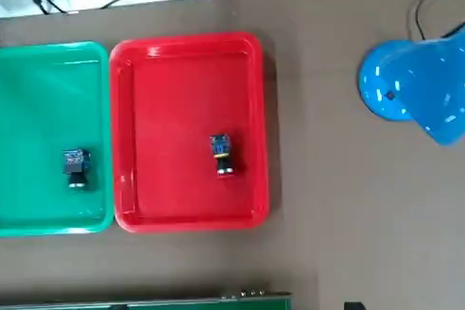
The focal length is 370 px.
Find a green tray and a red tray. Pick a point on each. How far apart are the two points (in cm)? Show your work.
Green tray: pixel (12, 71), depth ≈ 66.9 cm
Red tray: pixel (183, 71), depth ≈ 65.1 cm
Gap in the image plane ≈ 32.0 cm
Depth gap = 66.9 − 65.1 = 1.8 cm
Distance = √(gap in the image plane² + depth gap²) = √(32.0² + 1.8²) = 32.1 cm
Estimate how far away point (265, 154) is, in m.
0.610
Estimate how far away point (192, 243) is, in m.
0.643
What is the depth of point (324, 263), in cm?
62.9
